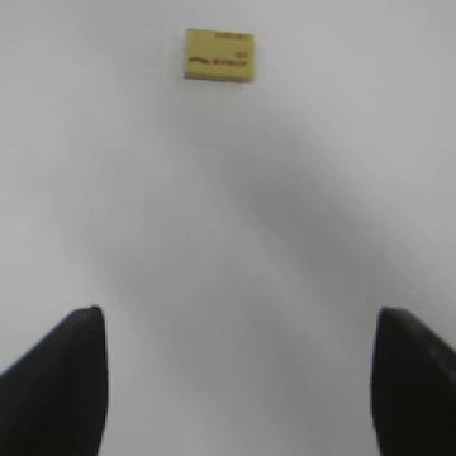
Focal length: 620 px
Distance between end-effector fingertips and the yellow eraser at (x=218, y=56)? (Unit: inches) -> approx. 7.7 in
